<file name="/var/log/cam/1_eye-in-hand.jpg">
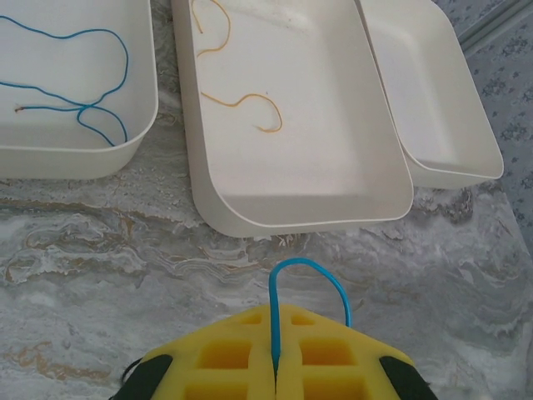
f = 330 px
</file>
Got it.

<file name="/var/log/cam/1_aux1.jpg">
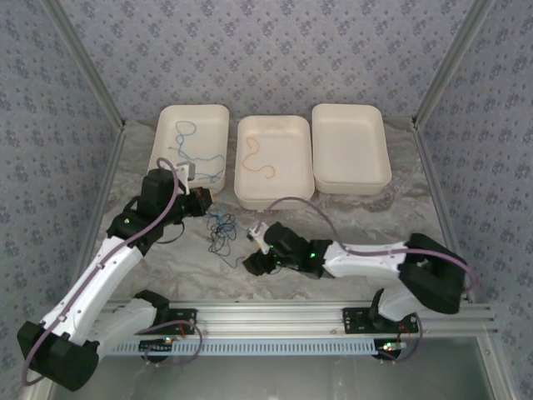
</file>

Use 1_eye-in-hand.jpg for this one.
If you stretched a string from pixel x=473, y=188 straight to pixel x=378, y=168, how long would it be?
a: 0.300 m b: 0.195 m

a

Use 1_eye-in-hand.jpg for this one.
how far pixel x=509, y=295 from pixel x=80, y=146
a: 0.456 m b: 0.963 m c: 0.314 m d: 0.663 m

d

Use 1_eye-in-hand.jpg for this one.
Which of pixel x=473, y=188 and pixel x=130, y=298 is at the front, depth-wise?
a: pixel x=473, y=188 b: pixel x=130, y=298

b

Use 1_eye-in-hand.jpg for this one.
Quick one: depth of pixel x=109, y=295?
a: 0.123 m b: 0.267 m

b

